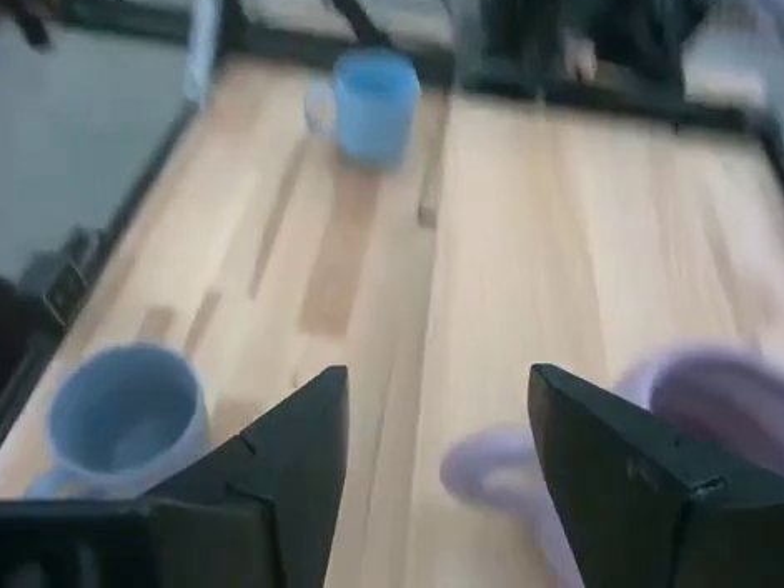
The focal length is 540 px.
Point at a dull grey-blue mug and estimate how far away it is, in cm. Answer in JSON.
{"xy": [129, 418], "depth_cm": 39.6}
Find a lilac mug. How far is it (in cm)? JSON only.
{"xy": [713, 388], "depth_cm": 20.6}
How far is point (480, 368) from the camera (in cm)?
31.1
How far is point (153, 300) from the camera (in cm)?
48.7
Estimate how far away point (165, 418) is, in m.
0.41
